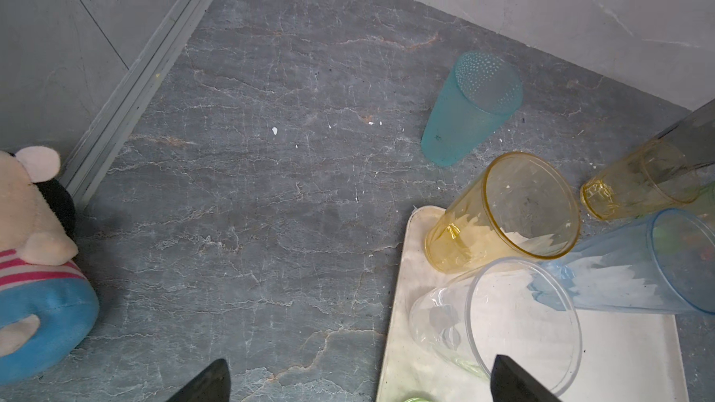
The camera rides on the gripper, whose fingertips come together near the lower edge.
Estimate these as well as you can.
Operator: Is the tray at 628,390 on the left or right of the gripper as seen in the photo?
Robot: Right.
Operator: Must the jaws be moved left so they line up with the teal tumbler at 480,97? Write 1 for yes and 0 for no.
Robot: 0
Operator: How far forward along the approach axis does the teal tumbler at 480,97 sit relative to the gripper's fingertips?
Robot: 9.2 in.
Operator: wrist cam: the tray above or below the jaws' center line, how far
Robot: 8.8 in down.
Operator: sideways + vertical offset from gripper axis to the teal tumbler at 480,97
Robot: 4.7 in right, 3.0 in up.
